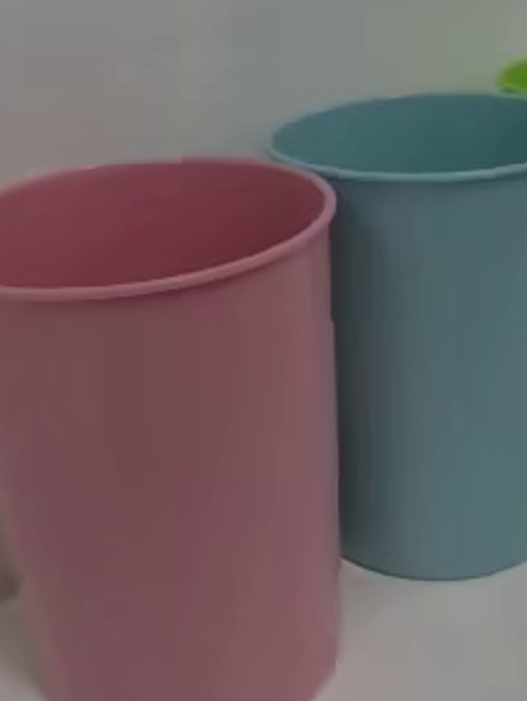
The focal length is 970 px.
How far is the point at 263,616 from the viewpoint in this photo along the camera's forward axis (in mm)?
405

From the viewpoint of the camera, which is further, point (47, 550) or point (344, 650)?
point (344, 650)

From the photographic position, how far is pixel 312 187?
410 mm

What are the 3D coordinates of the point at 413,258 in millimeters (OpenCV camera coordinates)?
(66, -41, 425)

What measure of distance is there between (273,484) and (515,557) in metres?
0.191

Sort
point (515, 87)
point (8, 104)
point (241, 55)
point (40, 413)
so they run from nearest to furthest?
1. point (40, 413)
2. point (8, 104)
3. point (241, 55)
4. point (515, 87)

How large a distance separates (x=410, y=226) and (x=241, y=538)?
0.151 metres

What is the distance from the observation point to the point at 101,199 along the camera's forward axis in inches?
18.07

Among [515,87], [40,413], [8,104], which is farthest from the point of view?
[515,87]

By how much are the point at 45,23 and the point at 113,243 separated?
0.106m

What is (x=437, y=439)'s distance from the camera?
1.540 ft

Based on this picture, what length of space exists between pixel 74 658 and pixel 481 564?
0.216 metres

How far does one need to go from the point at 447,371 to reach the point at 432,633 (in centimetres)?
13.2

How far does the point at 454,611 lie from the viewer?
0.487 m

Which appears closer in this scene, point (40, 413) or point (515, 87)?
point (40, 413)

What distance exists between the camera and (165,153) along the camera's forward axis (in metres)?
0.503

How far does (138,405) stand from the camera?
34.3 centimetres

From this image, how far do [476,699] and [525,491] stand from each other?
0.365 ft

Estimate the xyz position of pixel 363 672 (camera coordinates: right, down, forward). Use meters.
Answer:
(0.048, 0.152, 0.456)

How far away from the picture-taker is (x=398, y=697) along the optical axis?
442 mm

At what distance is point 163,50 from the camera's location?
0.481 m

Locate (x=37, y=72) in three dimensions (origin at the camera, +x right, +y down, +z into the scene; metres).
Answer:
(-0.105, -0.130, 0.450)
